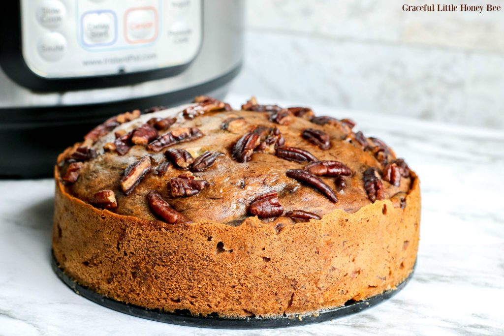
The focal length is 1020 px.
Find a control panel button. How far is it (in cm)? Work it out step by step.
Position in the image: (141, 24)
Endpoints: (134, 43), (147, 7)
Apparent size = sqrt((147 - 134)^2 + (43 - 7)^2) = 38 px
Real size: about 2.5 cm
Distance from the camera = focal length * real size / apparent size = 1020 * 2.5 / 38 = 67.1 cm
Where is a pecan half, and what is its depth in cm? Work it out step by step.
Position in the image: (174, 138)
Endpoints: (147, 147), (200, 130)
Apparent size = sqrt((200 - 147)^2 + (147 - 130)^2) = 56 px
Real size: about 3.0 cm
Distance from the camera = focal length * real size / apparent size = 1020 * 3.0 / 56 = 54.6 cm
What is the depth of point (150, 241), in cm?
50.4
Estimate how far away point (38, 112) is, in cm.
64.9
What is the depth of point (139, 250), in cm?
50.7
